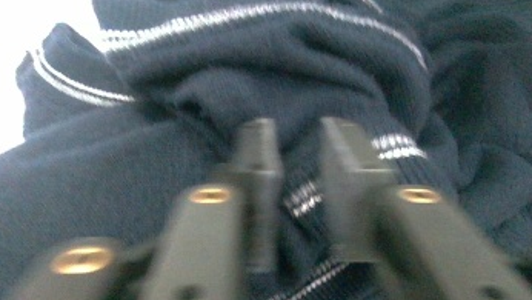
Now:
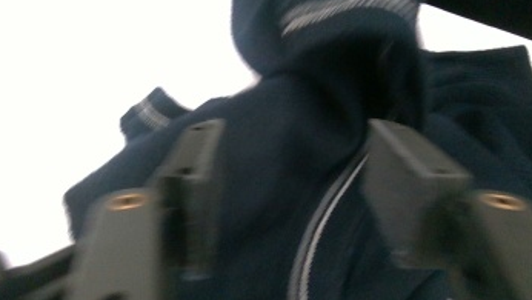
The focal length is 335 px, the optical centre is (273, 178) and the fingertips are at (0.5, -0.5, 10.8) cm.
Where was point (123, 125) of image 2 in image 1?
[19, 79]
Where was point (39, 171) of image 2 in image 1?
out of view
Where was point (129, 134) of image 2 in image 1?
[27, 90]
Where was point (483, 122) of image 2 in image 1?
[488, 65]
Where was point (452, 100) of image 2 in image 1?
[453, 36]
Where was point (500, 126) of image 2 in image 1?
[508, 71]
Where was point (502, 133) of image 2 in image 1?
[508, 79]
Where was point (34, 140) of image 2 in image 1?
out of view
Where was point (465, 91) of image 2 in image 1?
[469, 24]
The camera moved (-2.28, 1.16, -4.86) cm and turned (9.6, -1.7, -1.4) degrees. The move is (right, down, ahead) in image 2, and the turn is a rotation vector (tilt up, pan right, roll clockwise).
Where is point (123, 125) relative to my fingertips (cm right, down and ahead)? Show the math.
In image 1: (19, 79)
Lens distortion: small
Without the rotation = (19, 79) rotated by (-9.6, 1.7, 1.4) degrees = (44, 133)
Disparity in x = 44 - 123 = -79 px
Pixels from centre = 44 - 273 = -229 px
Depth = (focal length · move right - pixels from centre · move ahead) / disparity = (335 · (-2.28) - (-229) · (-4.86)) / (-79) = (-763.8 - 1112.94) / (-79) = -1876.74 / (-79) = 23.8 cm
Right of the camera = (x - centre x) · depth / focal length = (123 - 273) · 23.8 / 335 = -10.7 cm
Down from the camera = (y - centre y) · depth / focal length = (125 - 178) · 23.8 / 335 = -3.8 cm
Offset = (right, down, depth) - fingertips = (-10.7, -3.8, 23.8) - (0.5, -0.5, 10.8) = (-11.2, -3.3, 13.0) cm
Between the fingers? no
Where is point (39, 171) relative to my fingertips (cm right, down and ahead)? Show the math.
In image 1: out of view, so can't triangulate
Depth ≈ 23.0 cm
Right of the camera ≈ -16.3 cm
Down from the camera ≈ -0.5 cm
Offset = (right, down, depth) - fingertips = (-16.3, -0.5, 23.0) - (0.5, -0.5, 10.8) = (-16.8, 0.0, 12.2) cm
Between the fingers? no
